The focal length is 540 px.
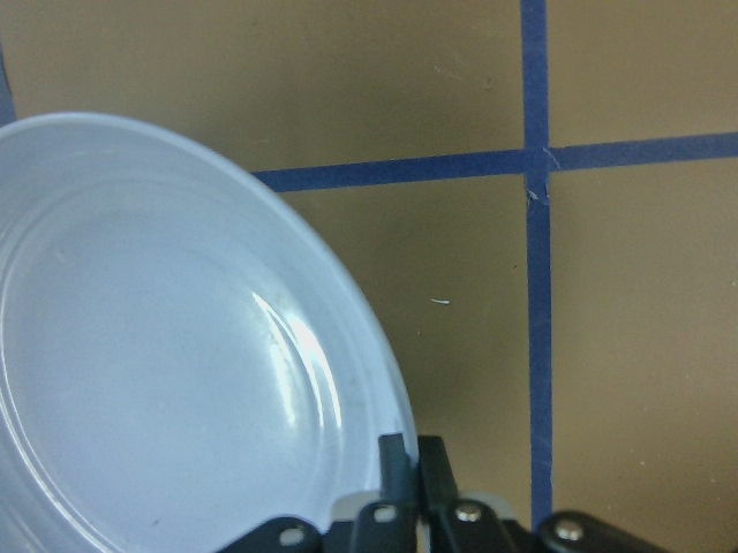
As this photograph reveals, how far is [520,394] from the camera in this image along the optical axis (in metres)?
0.247

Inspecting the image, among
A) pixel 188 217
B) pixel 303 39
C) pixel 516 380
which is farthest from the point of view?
pixel 516 380

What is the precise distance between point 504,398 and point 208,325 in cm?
14.0

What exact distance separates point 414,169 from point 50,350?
0.156m

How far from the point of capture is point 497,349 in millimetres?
243

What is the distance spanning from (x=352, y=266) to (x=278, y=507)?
0.105 metres

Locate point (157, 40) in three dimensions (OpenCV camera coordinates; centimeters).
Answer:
(-9.3, -10.2, 23.2)

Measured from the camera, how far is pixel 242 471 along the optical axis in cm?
18.9

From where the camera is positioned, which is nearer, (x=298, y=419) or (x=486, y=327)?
(x=298, y=419)

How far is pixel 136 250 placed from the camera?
175 mm

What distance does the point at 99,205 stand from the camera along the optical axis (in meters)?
0.169

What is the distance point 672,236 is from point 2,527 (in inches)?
11.23

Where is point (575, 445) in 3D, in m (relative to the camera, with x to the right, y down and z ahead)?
(0.095, 0.078, 0.249)

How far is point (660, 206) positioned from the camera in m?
0.222

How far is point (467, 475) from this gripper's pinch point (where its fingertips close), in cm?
11.1

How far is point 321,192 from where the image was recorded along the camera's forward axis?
0.238 m

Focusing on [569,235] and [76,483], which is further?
[569,235]

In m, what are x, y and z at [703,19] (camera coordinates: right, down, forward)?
(0.129, -0.100, 0.206)

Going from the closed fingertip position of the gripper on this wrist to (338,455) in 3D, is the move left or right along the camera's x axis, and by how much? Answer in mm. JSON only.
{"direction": "left", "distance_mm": 23}

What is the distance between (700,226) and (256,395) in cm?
19.0

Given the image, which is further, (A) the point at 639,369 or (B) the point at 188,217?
(A) the point at 639,369

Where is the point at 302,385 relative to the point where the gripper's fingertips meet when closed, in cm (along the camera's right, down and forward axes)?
(-3.5, -2.2, 1.8)

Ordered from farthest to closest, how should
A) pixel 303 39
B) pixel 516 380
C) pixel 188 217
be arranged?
1. pixel 516 380
2. pixel 303 39
3. pixel 188 217

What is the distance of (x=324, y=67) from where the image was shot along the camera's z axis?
0.226m

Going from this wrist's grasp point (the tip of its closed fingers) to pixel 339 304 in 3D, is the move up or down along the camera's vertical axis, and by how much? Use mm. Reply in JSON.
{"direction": "up", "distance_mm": 49}

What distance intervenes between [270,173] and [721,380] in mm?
219

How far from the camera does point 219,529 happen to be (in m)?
0.193
